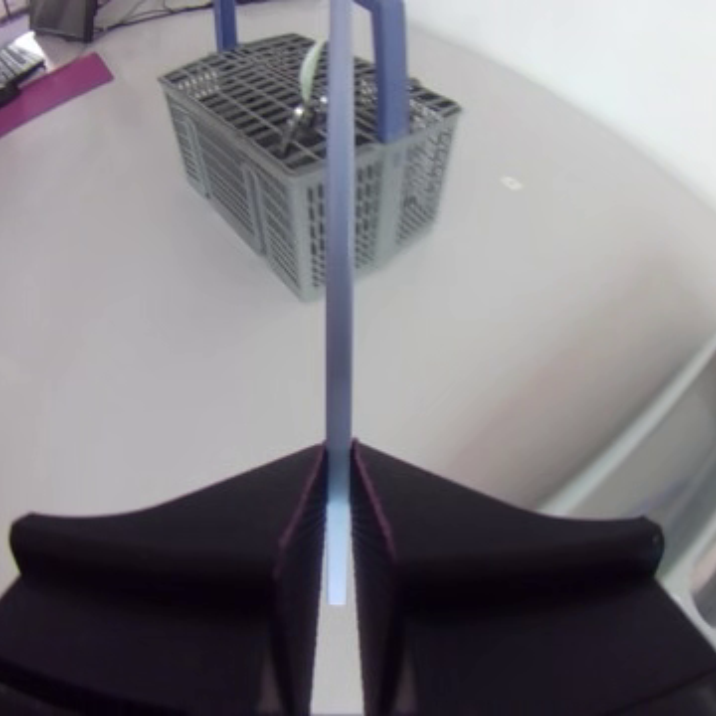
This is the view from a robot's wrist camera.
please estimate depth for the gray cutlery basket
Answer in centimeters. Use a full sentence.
By my estimate, the gray cutlery basket is 28.6 cm from the camera.
